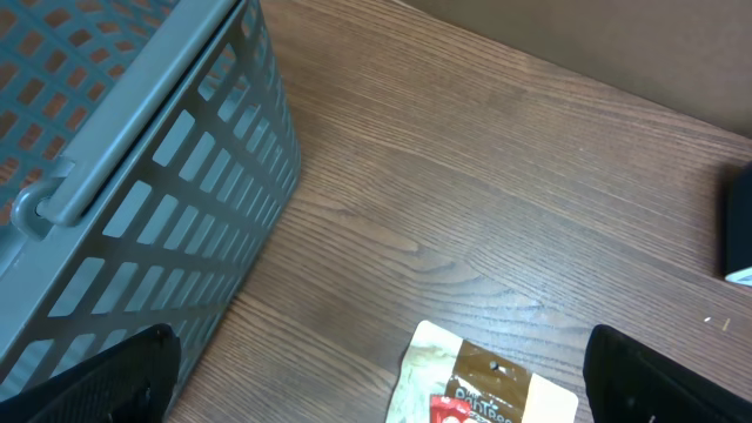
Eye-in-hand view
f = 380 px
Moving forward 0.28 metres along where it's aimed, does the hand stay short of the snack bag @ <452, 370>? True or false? false
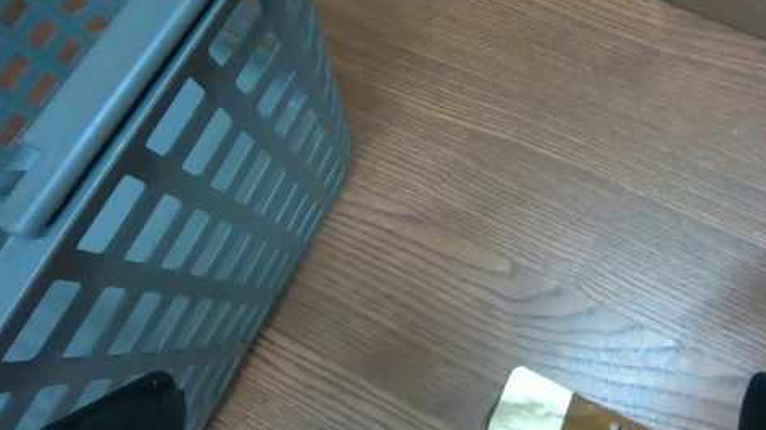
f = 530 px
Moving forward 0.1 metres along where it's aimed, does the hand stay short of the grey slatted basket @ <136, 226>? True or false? false
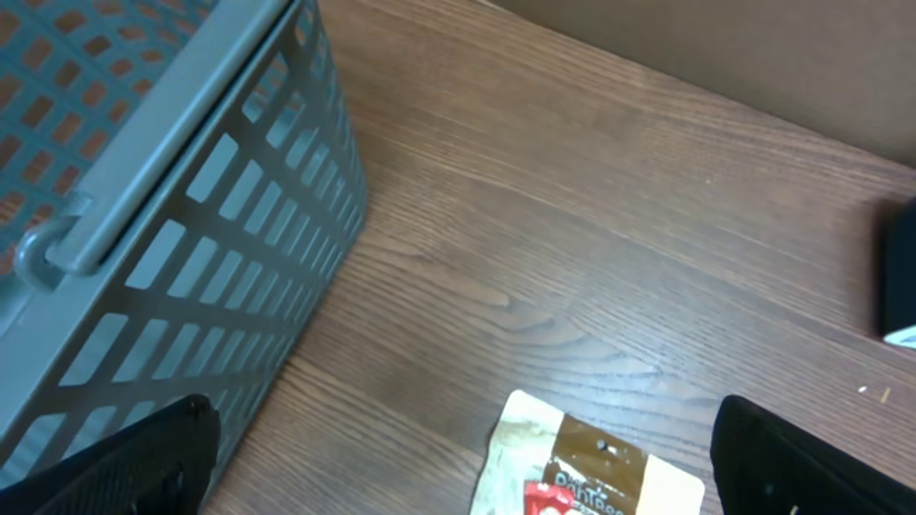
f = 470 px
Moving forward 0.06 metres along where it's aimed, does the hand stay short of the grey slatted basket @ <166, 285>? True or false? true
